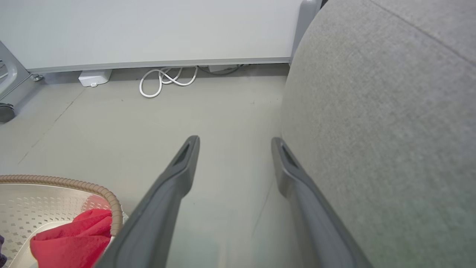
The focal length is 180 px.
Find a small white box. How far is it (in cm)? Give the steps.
Location: (95, 77)
Endpoints: (79, 79), (109, 77)
Apparent size = sqrt((109 - 79)**2 + (79 - 77)**2) = 30 px
Physical size ~ 10.3 cm
Distance = focal length * physical size / apparent size = 180 * 10.3 / 30 = 61.8 cm
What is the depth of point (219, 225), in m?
0.352
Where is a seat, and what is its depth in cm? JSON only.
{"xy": [390, 130], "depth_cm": 10.0}
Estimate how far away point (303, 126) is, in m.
0.215
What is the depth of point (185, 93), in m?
0.614
